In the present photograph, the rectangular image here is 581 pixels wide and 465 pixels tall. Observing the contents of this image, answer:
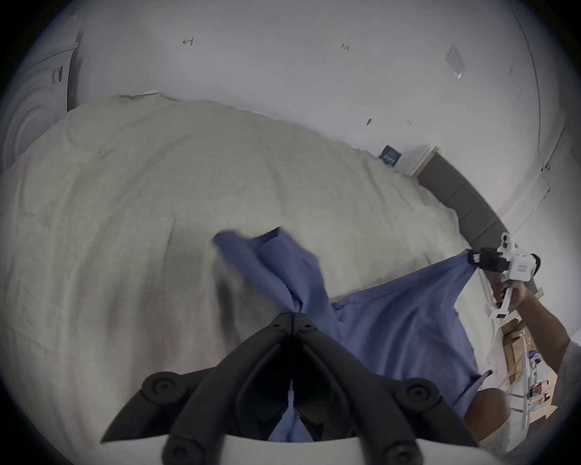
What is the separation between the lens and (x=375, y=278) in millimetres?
280

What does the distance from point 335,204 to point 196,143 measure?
321mm

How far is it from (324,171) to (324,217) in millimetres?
196

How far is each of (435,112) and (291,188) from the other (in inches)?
49.85

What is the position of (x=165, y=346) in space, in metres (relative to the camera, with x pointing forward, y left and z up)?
(0.115, 0.111, -0.098)

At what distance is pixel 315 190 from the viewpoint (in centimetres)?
37.5

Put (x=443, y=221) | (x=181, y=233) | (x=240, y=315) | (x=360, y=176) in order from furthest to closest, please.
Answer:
(x=443, y=221) > (x=360, y=176) > (x=181, y=233) > (x=240, y=315)

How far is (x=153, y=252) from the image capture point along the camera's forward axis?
0.161 m

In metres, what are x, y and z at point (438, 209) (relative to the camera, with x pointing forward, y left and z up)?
(0.816, -0.842, 0.138)

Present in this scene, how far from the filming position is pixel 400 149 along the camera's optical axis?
1008 millimetres

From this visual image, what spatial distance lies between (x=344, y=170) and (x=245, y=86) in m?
0.579

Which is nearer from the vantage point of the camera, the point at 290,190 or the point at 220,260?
the point at 220,260

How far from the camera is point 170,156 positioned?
26.4 centimetres

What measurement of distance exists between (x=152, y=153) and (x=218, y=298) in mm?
288

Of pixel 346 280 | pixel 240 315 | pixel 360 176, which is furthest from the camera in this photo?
pixel 360 176

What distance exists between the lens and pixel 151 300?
13.4 cm

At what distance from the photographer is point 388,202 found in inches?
20.94

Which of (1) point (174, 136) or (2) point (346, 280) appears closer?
(2) point (346, 280)

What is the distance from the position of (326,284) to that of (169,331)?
19.1cm

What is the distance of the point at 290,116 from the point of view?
30.39 inches

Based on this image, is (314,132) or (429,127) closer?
(314,132)

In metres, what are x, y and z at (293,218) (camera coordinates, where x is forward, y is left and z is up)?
(0.289, -0.005, 0.022)

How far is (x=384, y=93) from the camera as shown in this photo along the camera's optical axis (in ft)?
2.319
